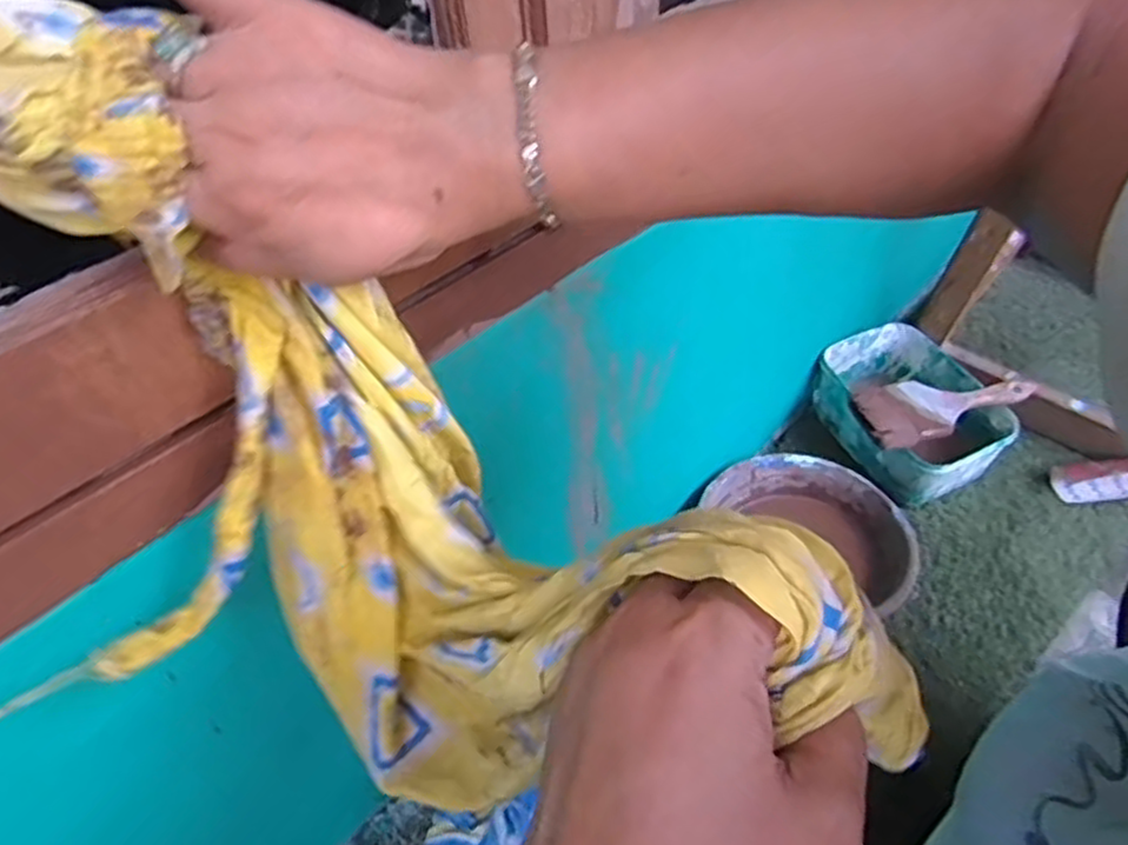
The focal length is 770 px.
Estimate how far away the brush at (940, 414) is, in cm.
79.9
